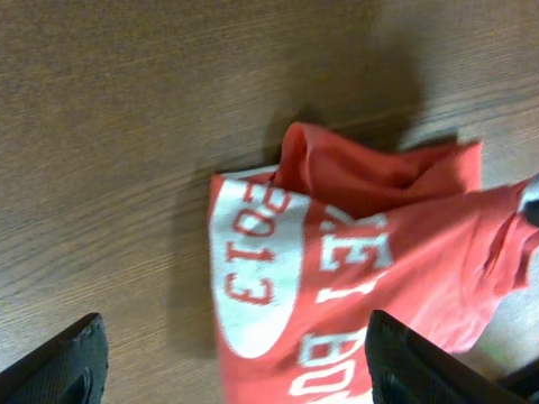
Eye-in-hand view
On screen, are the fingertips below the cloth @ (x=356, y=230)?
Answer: yes
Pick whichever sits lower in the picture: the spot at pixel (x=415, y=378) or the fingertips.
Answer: the spot at pixel (x=415, y=378)
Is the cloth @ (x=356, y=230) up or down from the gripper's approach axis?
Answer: down
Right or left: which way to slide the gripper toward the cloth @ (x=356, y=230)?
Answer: right
